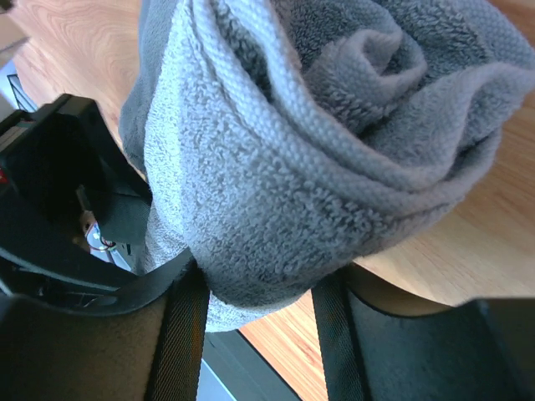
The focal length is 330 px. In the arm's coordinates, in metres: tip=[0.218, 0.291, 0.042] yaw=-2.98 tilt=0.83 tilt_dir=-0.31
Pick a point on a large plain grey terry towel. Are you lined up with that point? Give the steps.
Large plain grey terry towel: at (302, 134)
Where the gripper would land if it went straight down: (304, 216)
Offset right in the image: about 0.041 m
Offset up in the image: about 0.068 m
Image right, in the arm's axes = (cos(yaw), sin(yaw)) = (cos(-2.98), sin(-2.98)) = (-0.987, -0.161)
Image up, in the arm's axes = (-sin(yaw), cos(yaw)) = (0.161, -0.987)
Move = offset right * image right + offset up * image up = 0.041 * (-0.987, -0.161) + 0.068 * (0.161, -0.987) = (-0.030, -0.074) m
Target = tip + move = (0.218, 0.291) + (-0.030, -0.074) = (0.188, 0.217) m
Length of the move = sqrt((-0.030)^2 + (-0.074)^2) = 0.080 m
Lined up (within 0.02 m)? 0.080 >= 0.02, so no
